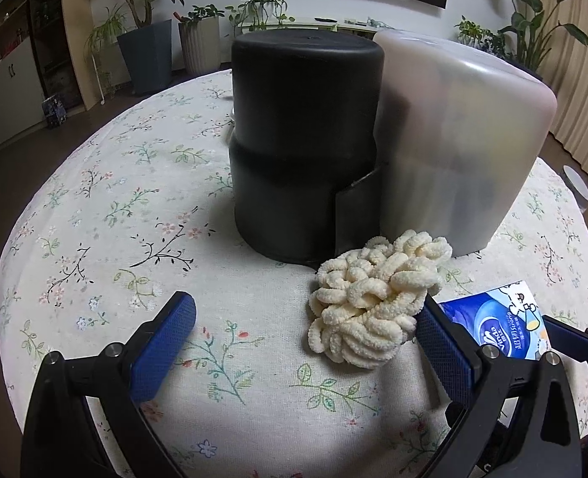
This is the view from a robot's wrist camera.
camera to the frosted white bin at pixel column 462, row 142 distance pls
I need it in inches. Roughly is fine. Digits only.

4

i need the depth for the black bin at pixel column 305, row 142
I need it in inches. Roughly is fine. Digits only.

4

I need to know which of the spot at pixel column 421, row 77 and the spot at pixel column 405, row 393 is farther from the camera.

spot at pixel column 405, row 393

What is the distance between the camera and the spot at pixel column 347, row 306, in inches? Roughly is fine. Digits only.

4

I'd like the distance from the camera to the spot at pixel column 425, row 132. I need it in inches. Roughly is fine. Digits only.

4

